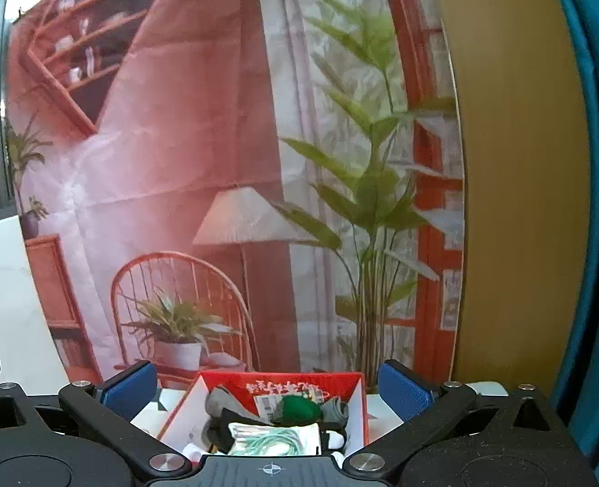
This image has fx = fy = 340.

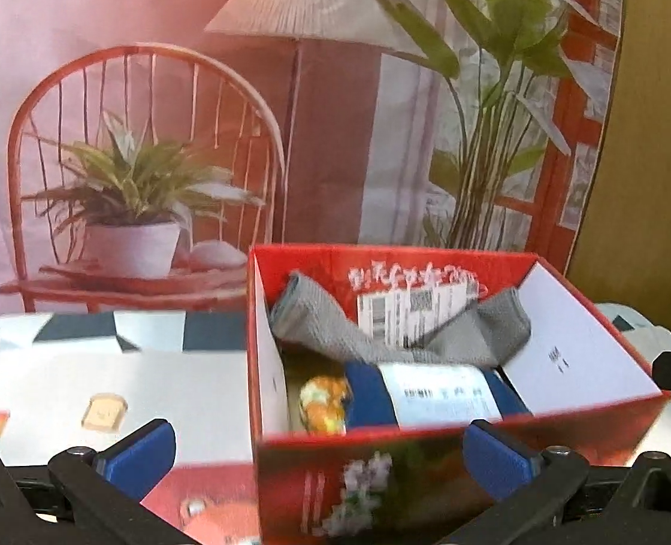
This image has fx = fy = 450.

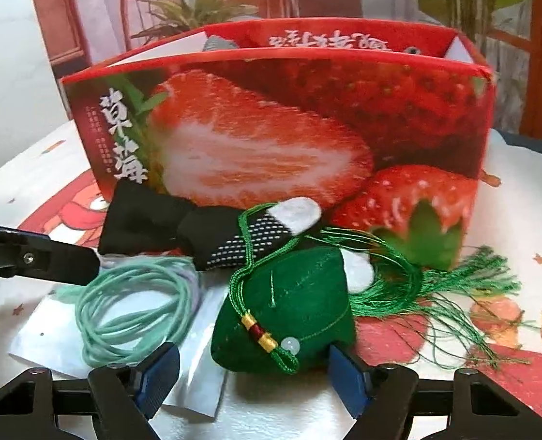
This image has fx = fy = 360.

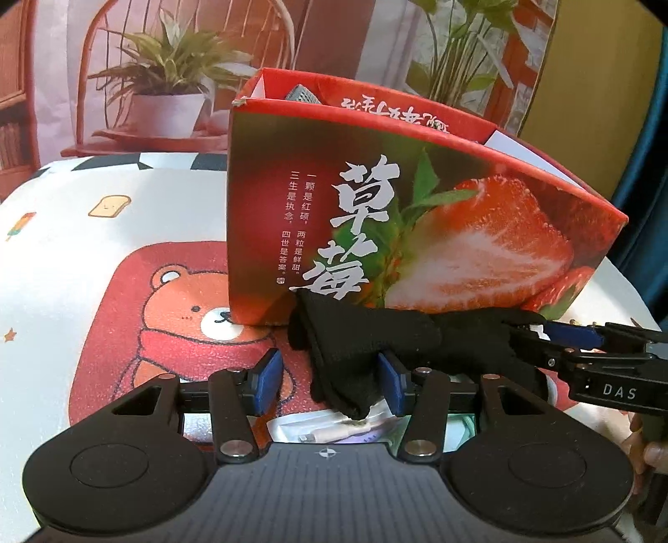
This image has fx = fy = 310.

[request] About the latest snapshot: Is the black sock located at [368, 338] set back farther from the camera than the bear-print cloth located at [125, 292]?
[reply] no
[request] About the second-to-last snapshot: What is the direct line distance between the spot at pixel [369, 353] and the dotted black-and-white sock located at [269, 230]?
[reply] 9.2 cm
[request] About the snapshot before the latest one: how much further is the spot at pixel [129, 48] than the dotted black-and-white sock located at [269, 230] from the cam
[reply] 56.0 cm
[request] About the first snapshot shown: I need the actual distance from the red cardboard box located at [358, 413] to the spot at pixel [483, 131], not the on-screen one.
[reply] 63.6 cm
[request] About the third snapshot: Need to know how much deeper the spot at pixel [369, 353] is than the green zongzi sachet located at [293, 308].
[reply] 3.2 cm
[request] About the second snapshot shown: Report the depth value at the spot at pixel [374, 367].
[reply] 36.3 cm
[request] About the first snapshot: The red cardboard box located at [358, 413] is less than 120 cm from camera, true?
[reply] yes
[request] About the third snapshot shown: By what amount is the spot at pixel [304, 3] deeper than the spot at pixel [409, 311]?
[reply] 37.7 cm
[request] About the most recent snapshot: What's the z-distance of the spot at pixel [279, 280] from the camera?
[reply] 16.0 cm
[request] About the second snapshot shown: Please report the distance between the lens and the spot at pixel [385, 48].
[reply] 53.0 cm
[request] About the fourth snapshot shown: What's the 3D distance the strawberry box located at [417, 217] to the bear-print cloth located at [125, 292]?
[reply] 19.0 cm
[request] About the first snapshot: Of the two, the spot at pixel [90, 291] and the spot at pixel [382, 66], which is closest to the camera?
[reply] the spot at pixel [382, 66]
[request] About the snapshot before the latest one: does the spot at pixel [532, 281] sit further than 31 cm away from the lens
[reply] no
